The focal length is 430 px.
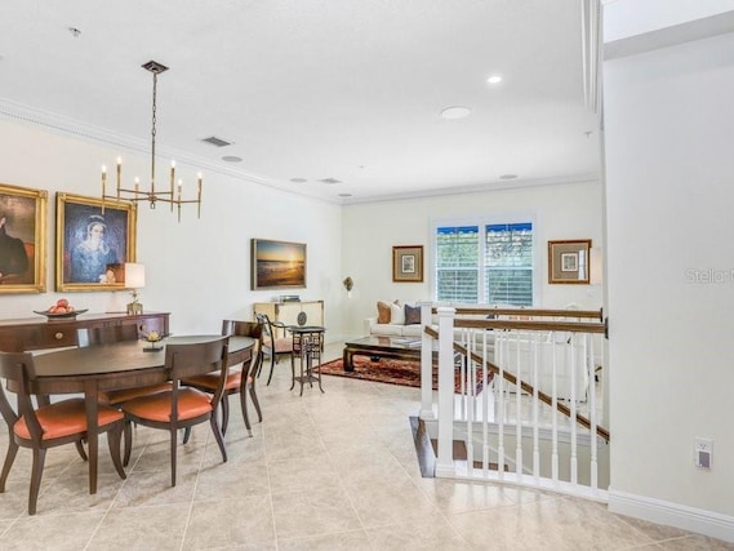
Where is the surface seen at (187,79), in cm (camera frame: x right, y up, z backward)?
(-140, 153, -328)

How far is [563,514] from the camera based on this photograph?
7.69ft

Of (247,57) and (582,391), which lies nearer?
(247,57)

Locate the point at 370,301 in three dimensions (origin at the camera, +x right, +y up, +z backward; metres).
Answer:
(0.07, -0.51, -8.41)

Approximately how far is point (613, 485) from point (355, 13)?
3050 mm

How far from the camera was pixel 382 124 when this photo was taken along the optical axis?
14.3 ft

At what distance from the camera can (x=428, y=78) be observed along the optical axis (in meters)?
3.36

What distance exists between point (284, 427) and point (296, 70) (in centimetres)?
287

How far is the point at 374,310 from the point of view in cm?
839

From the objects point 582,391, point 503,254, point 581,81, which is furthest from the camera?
point 503,254

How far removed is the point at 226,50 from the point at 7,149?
2422mm

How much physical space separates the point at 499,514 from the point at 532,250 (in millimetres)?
5475

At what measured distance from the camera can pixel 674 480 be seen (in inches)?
89.3

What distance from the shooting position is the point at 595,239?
6728 millimetres

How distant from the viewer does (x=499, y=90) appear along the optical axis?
3.62m

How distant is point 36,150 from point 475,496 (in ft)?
15.3

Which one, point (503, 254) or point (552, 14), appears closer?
point (552, 14)

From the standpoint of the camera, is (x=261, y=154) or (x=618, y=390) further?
(x=261, y=154)

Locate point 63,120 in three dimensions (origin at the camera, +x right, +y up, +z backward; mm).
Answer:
(-2917, 1488, -3983)

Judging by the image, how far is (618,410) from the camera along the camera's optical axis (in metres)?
2.38

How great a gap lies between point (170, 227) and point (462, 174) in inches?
167

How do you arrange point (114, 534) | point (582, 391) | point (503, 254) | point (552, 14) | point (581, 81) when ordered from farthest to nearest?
point (503, 254), point (582, 391), point (581, 81), point (552, 14), point (114, 534)

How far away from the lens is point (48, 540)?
200 centimetres
